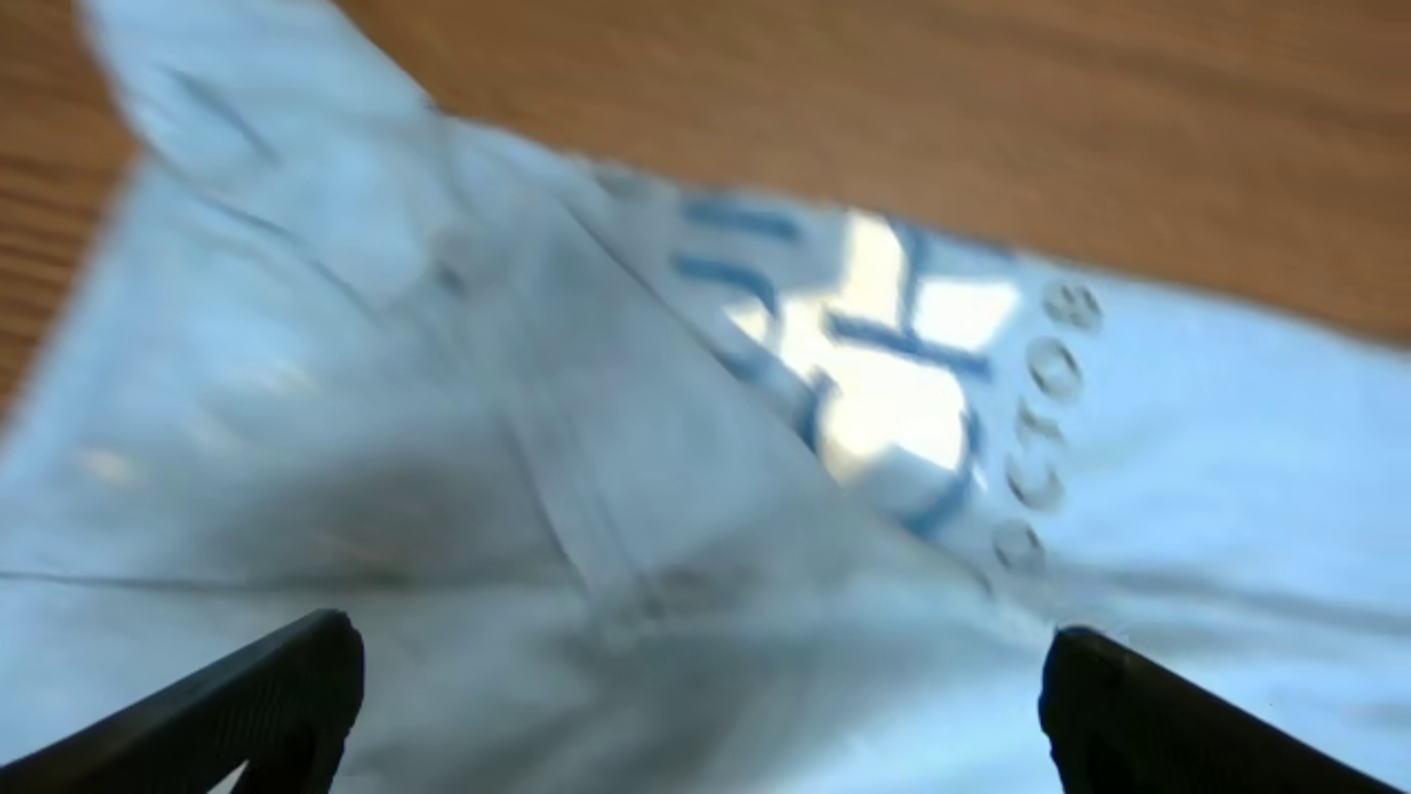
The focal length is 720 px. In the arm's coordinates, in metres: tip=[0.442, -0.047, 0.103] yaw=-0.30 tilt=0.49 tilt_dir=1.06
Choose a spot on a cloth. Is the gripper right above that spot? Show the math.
Cloth: pixel (662, 444)
Spot straight below the gripper: (660, 526)
Gap right in the picture: about 0.000 m
Gap up in the picture: about 0.023 m
Picture right, in the arm's axes = (cos(yaw), sin(yaw)) = (cos(-0.30), sin(-0.30)) = (0.955, -0.296)
Picture up, in the arm's axes = (-sin(yaw), cos(yaw)) = (0.296, 0.955)
Move = gap right * picture right + gap up * picture up = 0.000 * (0.955, -0.296) + 0.023 * (0.296, 0.955) = (0.007, 0.022) m
New position = tip + move = (0.442, -0.047) + (0.007, 0.022) = (0.449, -0.025) m
Length of the move = sqrt(0.007^2 + 0.022^2) = 0.023 m
Lined up (within 0.02 m)? 0.023 >= 0.02, so no
